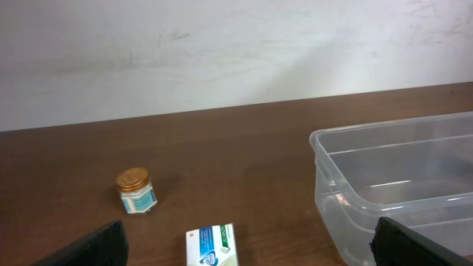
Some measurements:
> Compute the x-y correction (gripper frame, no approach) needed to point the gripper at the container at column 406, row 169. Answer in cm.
Go 21.0 centimetres right and 11.4 centimetres down.
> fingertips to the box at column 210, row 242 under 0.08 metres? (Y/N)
N
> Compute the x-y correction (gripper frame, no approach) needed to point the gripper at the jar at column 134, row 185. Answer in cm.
It's 14.8 centimetres left and 11.5 centimetres down.
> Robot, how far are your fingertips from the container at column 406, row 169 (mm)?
The gap is 329 millimetres.
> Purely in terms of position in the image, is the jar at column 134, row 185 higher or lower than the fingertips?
In the image, the jar at column 134, row 185 appears higher than the fingertips.
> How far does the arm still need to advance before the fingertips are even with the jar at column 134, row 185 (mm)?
It's 190 millimetres.
